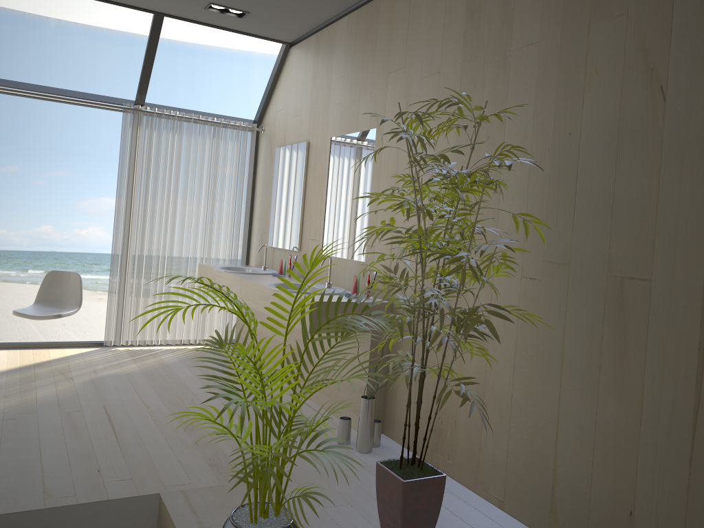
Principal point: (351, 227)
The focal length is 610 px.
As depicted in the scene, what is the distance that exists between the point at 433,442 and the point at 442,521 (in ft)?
2.06

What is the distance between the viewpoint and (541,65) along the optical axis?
2676 millimetres

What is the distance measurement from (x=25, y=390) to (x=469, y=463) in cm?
281

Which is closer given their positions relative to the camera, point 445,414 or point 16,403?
point 445,414

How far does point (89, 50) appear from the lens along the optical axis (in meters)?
14.5

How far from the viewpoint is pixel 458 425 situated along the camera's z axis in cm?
299

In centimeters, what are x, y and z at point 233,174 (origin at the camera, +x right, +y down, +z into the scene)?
(-111, -49, 568)

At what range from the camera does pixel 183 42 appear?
49.8ft

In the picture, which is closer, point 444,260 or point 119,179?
point 444,260

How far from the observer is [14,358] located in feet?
15.2

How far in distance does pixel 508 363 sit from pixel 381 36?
225cm

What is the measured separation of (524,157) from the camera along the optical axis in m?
2.72

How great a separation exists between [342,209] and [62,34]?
12.8 meters

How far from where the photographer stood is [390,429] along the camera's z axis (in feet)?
11.5

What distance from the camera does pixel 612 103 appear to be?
7.66ft

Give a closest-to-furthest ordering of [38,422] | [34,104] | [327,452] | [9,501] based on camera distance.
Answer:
[327,452] < [9,501] < [38,422] < [34,104]

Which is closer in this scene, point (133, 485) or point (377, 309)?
point (133, 485)

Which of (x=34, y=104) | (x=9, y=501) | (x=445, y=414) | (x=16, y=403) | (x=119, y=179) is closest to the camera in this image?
(x=9, y=501)

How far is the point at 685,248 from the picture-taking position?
2.04 meters

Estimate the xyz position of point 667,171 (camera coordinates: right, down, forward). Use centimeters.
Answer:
(110, -19, 212)

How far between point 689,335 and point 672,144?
2.14 ft

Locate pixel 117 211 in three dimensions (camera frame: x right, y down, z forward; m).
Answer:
(-2.00, -0.14, 5.20)

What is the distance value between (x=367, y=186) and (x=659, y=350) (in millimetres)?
2205
